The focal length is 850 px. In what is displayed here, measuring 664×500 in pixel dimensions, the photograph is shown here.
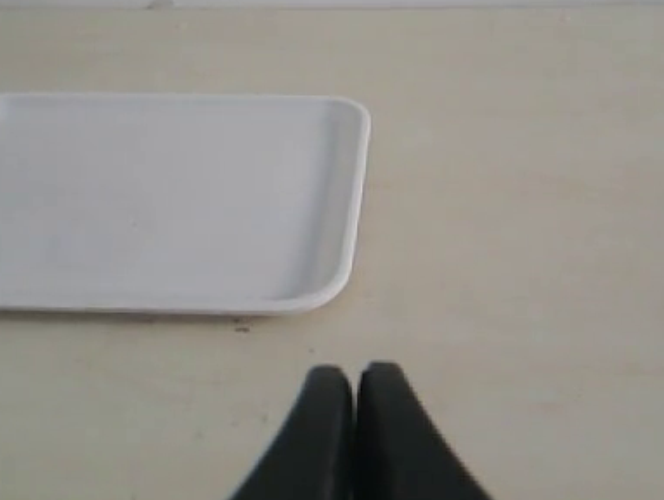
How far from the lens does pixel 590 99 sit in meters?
0.530

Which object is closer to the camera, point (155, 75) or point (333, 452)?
point (333, 452)

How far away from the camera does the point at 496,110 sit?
1.731 feet

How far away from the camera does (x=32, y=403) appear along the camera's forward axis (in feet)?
1.203

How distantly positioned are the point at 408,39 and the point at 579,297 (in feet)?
0.942

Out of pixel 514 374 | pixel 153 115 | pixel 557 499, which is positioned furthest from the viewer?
pixel 153 115

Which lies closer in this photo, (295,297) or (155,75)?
(295,297)

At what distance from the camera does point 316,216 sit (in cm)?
45.1

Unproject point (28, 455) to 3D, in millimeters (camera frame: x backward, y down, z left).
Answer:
(-346, 80, 118)

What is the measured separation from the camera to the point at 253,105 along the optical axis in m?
0.542

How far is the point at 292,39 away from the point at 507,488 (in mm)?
401

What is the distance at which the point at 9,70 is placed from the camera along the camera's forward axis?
23.99 inches

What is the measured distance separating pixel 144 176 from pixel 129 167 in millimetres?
15

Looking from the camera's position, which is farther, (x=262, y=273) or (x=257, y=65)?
(x=257, y=65)

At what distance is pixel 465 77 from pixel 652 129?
127 mm

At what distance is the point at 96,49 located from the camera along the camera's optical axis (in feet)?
2.056

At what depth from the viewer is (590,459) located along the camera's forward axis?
32.6 centimetres

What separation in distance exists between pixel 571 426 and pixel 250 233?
0.617 ft

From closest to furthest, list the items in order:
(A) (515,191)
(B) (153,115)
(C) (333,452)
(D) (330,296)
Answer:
(C) (333,452)
(D) (330,296)
(A) (515,191)
(B) (153,115)

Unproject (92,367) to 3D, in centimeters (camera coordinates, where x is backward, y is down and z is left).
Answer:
(-38.1, 5.1, 10.4)

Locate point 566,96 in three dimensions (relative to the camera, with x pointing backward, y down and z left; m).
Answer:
(-0.536, -0.098, -0.149)

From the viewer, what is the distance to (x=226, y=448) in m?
0.342

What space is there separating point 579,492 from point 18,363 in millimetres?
241
